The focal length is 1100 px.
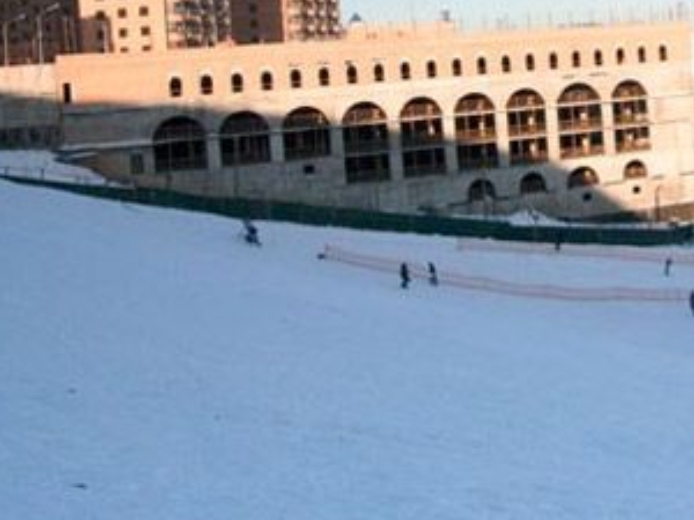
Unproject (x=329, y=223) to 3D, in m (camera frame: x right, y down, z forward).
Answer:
(-0.55, -1.41, 42.27)

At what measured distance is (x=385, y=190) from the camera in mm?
63479

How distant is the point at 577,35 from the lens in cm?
6717

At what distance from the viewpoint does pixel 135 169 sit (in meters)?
59.7

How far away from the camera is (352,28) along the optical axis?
73250 millimetres

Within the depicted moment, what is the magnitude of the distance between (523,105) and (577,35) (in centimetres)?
572

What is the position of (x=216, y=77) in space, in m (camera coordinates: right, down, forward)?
(-6.78, -9.87, 61.40)

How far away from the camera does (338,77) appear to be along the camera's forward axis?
209 ft

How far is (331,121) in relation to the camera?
63.4m

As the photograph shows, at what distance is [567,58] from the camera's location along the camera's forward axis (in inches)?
2645

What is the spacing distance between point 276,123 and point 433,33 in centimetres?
1299

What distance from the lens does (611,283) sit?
116 feet

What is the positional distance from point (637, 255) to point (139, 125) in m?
29.8

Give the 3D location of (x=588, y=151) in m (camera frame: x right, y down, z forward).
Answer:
(15.13, -6.85, 68.02)

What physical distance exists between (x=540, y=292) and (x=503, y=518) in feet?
72.7

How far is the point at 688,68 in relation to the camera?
226 ft
